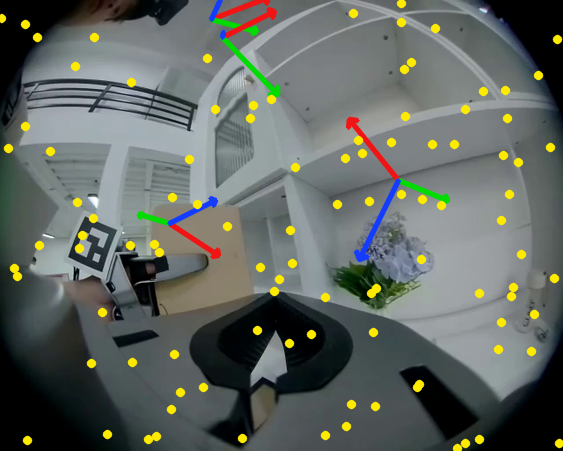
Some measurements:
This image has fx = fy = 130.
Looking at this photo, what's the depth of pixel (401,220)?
15.9 centimeters
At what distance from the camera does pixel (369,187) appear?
32.6 centimeters
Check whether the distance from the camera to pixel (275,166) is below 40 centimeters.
yes
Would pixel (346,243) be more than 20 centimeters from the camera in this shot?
yes
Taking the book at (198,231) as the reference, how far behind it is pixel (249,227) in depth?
27.5 centimeters
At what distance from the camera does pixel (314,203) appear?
27.6 centimeters
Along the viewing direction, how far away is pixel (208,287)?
18.0 centimeters
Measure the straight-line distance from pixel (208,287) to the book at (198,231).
8.9 centimeters
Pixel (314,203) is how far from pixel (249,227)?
26.9 centimeters
